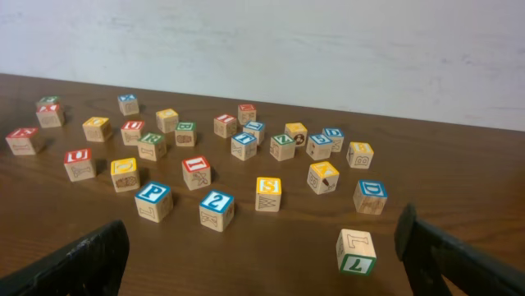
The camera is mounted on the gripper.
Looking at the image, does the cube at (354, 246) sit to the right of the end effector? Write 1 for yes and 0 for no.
1
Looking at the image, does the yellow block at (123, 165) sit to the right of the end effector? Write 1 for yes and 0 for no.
0
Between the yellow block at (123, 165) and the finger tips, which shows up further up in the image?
The yellow block at (123, 165)
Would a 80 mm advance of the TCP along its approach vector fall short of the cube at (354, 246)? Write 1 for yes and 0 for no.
1
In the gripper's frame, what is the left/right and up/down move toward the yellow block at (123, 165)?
17.7 cm to the left, 9.2 cm down
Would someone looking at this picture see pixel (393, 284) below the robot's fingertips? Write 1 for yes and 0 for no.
1
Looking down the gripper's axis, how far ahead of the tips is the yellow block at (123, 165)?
About 22.6 cm
